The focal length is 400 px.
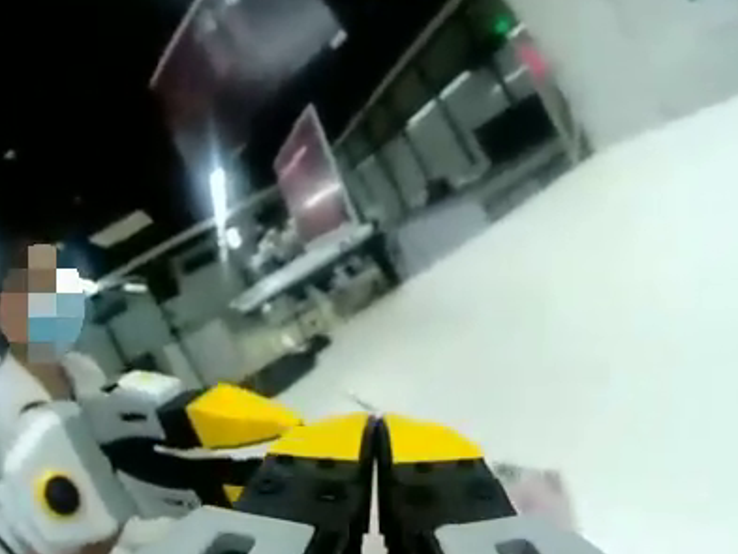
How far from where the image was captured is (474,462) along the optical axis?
0.272 feet

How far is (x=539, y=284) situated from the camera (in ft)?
1.387

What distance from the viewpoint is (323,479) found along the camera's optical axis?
0.079 metres

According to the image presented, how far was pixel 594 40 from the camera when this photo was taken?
2042 millimetres

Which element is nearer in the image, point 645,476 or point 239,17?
point 645,476

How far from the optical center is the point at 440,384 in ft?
1.141

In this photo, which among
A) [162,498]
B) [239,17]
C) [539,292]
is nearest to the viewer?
[162,498]

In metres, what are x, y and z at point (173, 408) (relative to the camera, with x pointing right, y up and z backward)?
(-0.079, -0.056, -0.143)

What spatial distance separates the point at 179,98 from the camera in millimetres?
820

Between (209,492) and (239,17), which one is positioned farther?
(239,17)

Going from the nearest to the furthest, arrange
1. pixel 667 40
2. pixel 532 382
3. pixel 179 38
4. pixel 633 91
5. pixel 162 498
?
pixel 162 498, pixel 532 382, pixel 179 38, pixel 667 40, pixel 633 91

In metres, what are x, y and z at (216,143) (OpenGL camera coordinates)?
(-0.345, 0.295, -0.817)

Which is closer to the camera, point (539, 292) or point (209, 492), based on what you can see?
point (209, 492)

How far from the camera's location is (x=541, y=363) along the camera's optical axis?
283 millimetres

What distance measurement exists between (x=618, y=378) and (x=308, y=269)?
522 millimetres

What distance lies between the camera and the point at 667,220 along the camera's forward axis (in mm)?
344

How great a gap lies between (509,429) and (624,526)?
0.119 meters

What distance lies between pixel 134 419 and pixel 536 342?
29.6cm

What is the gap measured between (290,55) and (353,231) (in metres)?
0.332

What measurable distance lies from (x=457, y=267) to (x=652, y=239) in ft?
1.296

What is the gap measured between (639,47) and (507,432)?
9.091 feet

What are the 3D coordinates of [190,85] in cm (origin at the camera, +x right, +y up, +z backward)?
(-41.4, 43.3, -77.5)

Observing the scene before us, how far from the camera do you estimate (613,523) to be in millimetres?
124
